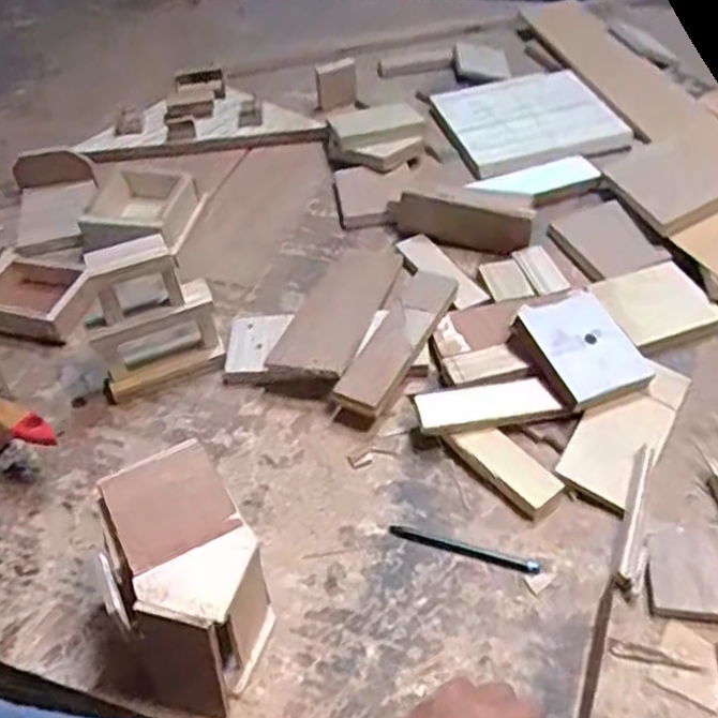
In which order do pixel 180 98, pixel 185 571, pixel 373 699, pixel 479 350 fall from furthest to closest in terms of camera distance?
pixel 180 98, pixel 479 350, pixel 373 699, pixel 185 571

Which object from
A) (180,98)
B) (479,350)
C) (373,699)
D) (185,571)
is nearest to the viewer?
(185,571)

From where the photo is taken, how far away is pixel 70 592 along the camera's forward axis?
1.795 feet

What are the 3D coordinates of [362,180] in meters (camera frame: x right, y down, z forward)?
(0.004, -0.211, 0.850)

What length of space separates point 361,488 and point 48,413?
1.041 ft

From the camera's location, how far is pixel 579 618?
1.666 ft

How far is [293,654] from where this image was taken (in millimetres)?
503

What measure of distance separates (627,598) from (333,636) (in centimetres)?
21.0

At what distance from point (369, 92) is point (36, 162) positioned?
0.46 metres

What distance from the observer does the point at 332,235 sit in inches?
31.67

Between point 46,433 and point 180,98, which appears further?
point 180,98

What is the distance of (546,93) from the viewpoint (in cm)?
93.5

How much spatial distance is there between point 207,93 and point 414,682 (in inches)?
30.52

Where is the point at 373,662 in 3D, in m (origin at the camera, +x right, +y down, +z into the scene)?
(0.010, 0.210, 0.498)

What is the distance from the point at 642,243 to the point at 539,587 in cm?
40.2

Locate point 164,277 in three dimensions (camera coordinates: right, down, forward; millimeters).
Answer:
(-166, -70, 615)

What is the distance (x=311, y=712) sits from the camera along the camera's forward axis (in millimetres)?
478

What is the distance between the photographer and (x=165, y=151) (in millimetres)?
929

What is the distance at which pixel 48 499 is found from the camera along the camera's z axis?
606 millimetres

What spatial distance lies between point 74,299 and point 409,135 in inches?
17.08

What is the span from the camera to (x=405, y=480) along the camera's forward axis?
0.59 metres

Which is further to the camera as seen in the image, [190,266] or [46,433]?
[190,266]

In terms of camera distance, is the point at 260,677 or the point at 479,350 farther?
the point at 479,350
